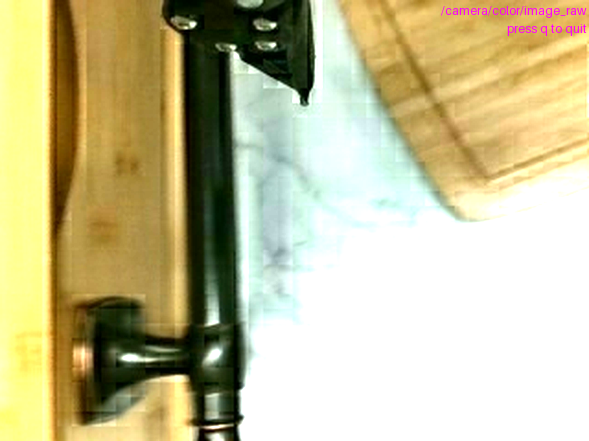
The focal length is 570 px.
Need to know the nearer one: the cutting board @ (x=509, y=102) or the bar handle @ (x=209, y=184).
the bar handle
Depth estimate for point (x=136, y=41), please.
298 millimeters
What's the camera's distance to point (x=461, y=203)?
294 millimeters
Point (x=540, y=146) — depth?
287 millimeters
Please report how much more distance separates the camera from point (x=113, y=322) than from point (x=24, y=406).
35 millimeters
